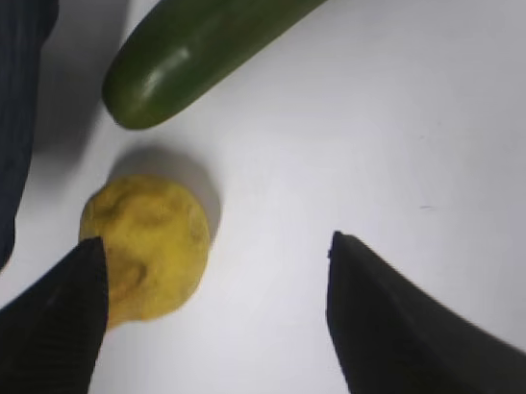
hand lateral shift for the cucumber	right by 1.0 centimetres
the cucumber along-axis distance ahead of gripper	13.2 centimetres
